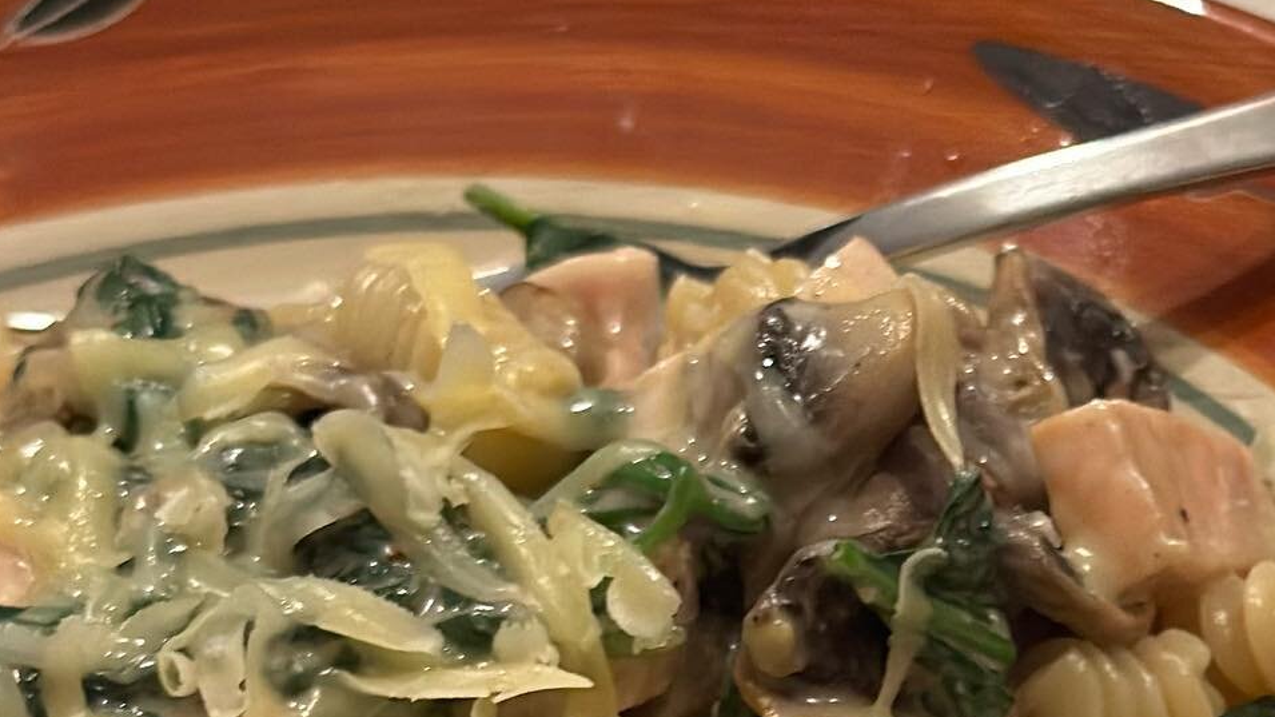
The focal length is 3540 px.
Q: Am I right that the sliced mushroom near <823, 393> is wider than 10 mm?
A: Yep.
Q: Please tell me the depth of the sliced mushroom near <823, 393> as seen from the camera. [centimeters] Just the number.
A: 32.1
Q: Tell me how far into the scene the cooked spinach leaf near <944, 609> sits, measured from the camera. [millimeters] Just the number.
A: 318
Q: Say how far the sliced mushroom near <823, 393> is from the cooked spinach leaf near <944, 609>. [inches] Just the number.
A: 0.9
